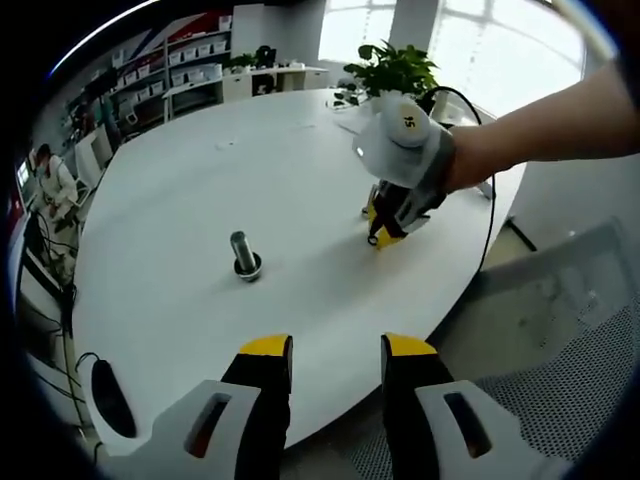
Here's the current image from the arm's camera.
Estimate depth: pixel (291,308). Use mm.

It's about 235 millimeters away.

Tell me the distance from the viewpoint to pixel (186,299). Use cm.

Its depth is about 21.8 centimeters.

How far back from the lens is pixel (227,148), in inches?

About 18.2 inches.

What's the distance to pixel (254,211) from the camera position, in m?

Looks like 0.327 meters.

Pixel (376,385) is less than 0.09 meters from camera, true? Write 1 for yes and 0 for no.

0

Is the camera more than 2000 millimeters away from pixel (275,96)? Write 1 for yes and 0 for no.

0

